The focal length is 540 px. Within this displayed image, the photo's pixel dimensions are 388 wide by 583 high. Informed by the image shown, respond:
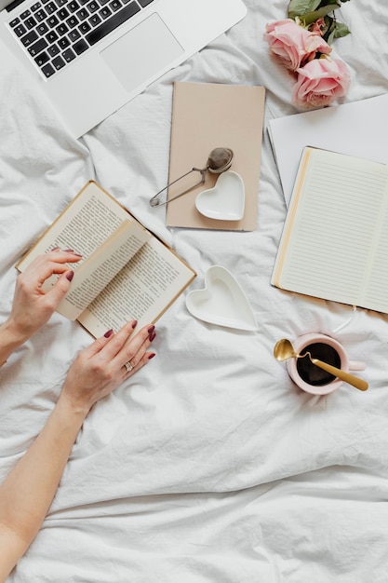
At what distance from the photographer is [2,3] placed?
867 millimetres

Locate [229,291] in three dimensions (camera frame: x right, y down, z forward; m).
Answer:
(0.06, 0.00, 0.90)

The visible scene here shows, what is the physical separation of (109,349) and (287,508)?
38 centimetres

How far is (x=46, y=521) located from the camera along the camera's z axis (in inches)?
34.4

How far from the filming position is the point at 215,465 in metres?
0.86

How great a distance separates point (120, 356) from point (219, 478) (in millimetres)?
251

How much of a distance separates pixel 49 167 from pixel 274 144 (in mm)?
374

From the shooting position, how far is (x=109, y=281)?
884 millimetres

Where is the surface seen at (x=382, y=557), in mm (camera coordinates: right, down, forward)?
(299, 420, 850)

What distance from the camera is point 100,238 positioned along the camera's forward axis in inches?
35.0

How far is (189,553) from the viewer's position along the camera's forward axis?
0.86m

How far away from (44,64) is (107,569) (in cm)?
82

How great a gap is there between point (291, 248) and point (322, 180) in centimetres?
12

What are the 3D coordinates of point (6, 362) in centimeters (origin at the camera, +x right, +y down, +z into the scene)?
(-31, 12, 90)

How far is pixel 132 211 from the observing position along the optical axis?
90 centimetres

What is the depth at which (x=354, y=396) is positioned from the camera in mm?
878

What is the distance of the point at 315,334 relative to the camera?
854 millimetres

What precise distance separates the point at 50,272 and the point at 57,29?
1.30ft
